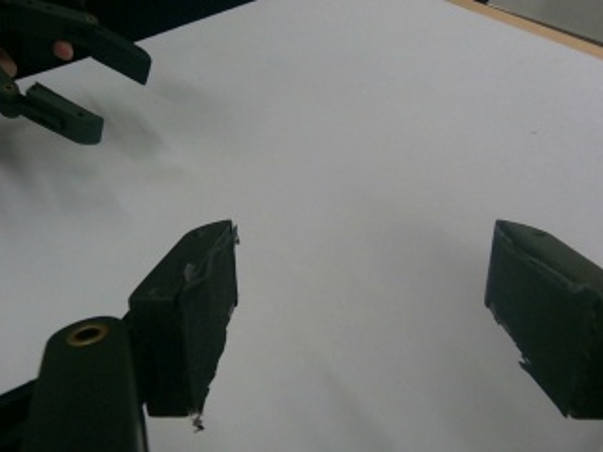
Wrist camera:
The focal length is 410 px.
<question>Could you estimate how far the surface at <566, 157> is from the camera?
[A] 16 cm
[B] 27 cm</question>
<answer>B</answer>
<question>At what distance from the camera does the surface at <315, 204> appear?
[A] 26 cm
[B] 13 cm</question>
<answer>A</answer>
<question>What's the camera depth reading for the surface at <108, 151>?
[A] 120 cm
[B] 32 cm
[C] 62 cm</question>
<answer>B</answer>
